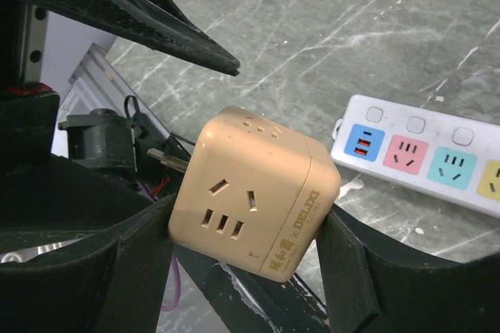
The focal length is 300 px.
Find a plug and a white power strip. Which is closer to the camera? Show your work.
Plug: pixel (259, 190), depth ≈ 11.2 cm
White power strip: pixel (473, 162), depth ≈ 27.5 cm
Depths: 11.2 < 27.5
Closer: plug
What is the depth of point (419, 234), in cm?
31.4
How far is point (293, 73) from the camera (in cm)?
39.9
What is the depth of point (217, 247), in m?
0.120
